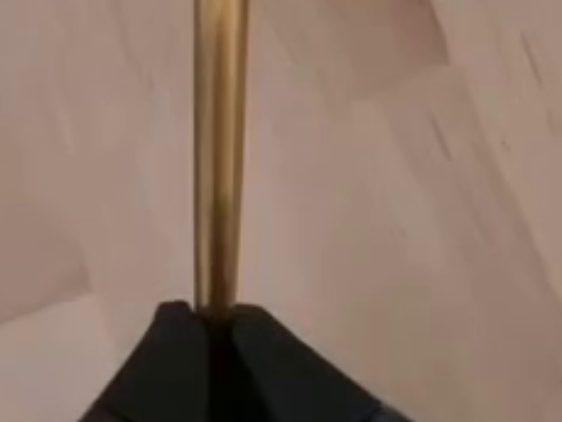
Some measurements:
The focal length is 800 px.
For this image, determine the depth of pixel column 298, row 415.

3.0 inches

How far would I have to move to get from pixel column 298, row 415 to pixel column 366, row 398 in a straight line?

0.3 inches

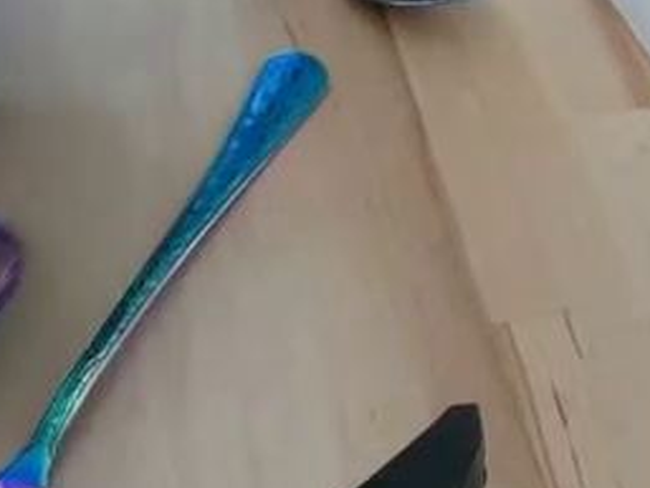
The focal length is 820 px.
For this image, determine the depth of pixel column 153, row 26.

10.5 inches

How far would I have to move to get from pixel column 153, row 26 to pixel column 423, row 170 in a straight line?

3.7 inches

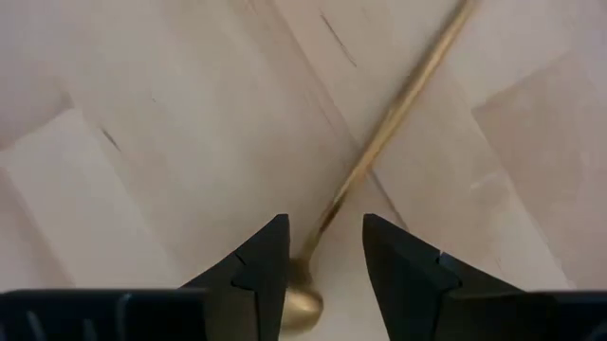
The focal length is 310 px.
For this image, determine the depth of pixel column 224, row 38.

5.0 inches

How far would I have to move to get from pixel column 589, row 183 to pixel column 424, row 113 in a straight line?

2.9 inches

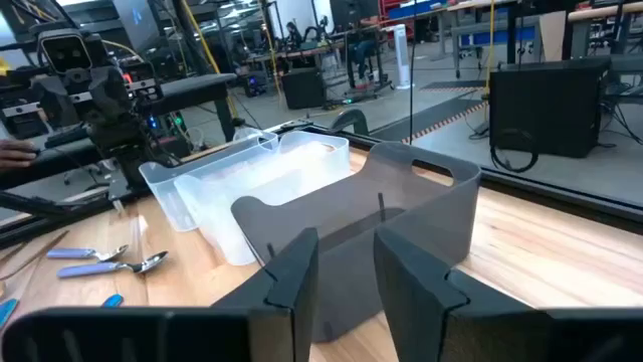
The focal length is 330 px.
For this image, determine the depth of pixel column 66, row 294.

14.8 inches

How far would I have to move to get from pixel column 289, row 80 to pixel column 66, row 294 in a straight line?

168.8 inches

